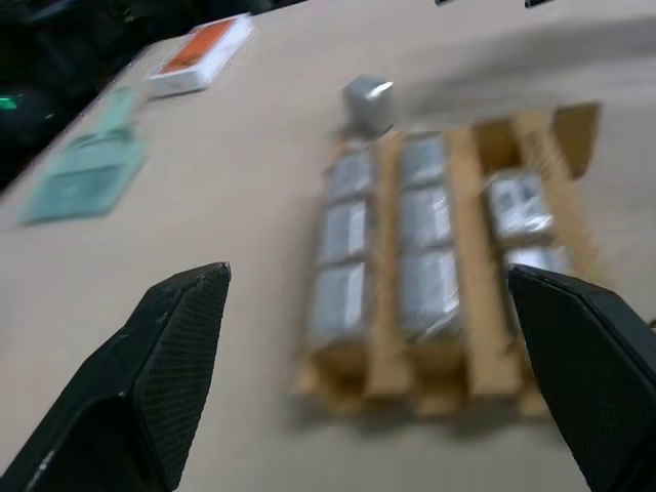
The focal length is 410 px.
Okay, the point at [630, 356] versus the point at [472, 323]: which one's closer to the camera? It looks like the point at [630, 356] is nearer.
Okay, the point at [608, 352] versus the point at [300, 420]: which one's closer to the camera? It looks like the point at [608, 352] is nearer.
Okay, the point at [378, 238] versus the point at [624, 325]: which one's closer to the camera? It looks like the point at [624, 325] is nearer.
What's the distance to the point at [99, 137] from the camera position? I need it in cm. Around 47.0 centimeters.
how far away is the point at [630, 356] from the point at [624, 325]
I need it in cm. Best guess: 0.7 centimeters.
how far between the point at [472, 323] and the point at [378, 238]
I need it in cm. That's roughly 7.4 centimeters.
